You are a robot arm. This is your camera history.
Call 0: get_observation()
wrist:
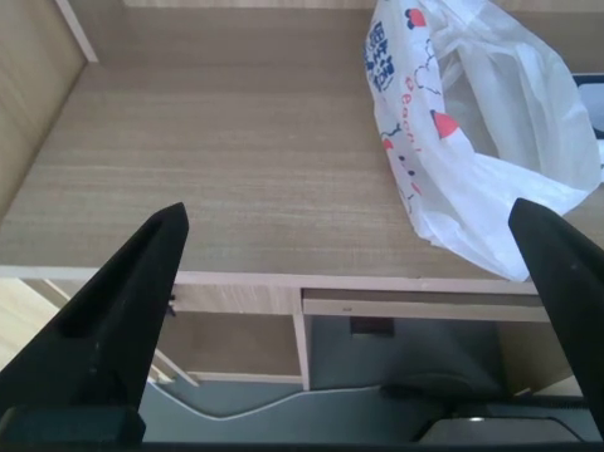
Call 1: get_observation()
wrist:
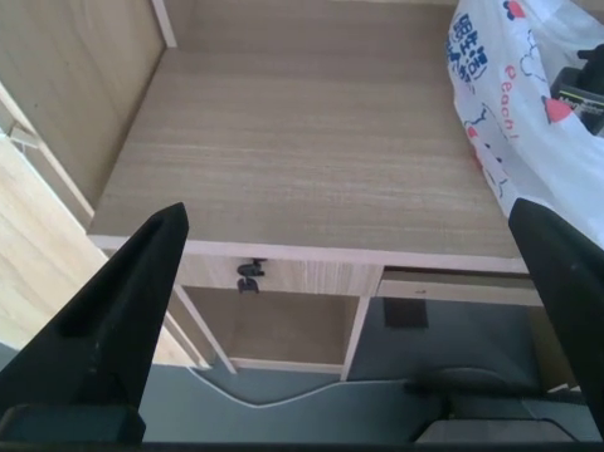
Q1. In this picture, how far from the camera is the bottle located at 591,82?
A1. 389 millimetres

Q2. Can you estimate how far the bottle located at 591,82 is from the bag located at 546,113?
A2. 83 millimetres

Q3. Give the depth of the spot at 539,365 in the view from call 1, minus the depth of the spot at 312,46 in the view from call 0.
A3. 404 millimetres

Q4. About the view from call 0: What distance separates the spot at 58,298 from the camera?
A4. 553 millimetres

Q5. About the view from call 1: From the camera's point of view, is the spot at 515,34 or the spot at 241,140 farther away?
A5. the spot at 241,140

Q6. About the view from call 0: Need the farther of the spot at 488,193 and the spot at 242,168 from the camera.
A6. the spot at 242,168

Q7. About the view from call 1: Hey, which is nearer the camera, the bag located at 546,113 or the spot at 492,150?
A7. the bag located at 546,113

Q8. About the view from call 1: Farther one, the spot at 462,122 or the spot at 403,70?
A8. the spot at 403,70

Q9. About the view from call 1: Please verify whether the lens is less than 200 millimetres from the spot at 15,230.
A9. nope

